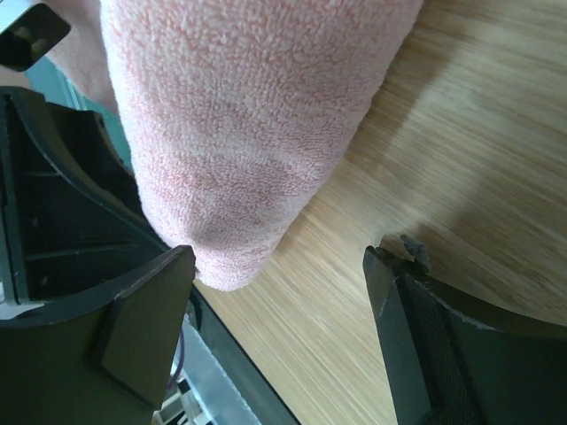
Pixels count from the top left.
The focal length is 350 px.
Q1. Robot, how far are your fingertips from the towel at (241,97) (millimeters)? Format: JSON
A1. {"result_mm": 74}

